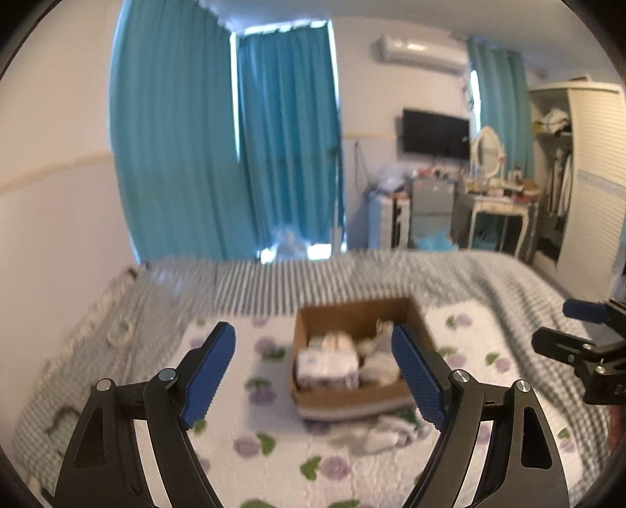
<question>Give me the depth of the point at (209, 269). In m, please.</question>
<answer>0.767</answer>
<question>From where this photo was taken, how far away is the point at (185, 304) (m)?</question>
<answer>0.605</answer>
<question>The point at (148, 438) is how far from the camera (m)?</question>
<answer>0.248</answer>
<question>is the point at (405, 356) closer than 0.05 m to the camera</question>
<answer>No</answer>
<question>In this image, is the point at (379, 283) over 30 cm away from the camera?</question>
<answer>Yes</answer>
